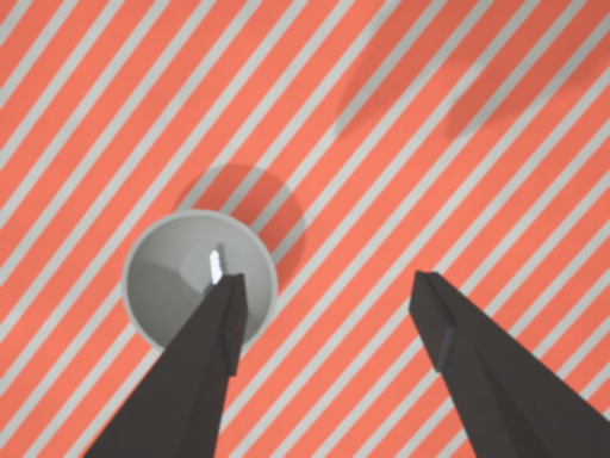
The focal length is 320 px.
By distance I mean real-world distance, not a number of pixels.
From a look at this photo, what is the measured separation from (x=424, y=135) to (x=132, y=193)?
185 mm

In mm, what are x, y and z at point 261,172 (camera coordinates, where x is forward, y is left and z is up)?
(200, 27, 35)

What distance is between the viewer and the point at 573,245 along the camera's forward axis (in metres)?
0.202

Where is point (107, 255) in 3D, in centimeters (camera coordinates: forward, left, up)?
(20.5, 12.6, -1.7)

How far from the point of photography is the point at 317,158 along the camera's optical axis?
0.652 feet

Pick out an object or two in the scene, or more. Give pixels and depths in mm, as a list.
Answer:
- bowl [185, 272]: 201 mm

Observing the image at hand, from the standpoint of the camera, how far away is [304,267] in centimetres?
20.4

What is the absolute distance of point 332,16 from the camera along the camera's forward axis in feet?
0.630

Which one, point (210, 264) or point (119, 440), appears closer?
point (119, 440)

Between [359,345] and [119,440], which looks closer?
[119,440]

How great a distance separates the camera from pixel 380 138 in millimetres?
198

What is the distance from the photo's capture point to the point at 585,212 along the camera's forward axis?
20.0 cm

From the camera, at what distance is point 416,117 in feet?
0.644

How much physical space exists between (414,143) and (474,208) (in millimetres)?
56

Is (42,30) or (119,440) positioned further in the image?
(42,30)

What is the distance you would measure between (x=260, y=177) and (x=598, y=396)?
0.262 m

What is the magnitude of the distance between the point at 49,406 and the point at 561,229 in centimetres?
35.1

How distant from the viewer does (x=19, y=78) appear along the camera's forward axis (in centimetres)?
19.6
